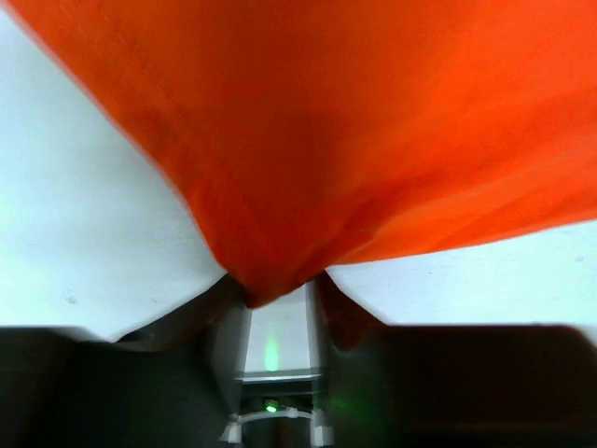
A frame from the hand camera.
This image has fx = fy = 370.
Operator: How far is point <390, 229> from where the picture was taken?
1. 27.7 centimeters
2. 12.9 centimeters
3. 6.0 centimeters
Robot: 2. 12.9 centimeters
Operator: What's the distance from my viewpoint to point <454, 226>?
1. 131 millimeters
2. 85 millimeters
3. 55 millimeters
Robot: 1. 131 millimeters
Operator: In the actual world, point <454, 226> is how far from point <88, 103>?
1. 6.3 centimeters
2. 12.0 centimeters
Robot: 2. 12.0 centimeters
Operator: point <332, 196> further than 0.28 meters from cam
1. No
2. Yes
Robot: 1. No
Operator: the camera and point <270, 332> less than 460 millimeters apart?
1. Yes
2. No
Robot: 1. Yes
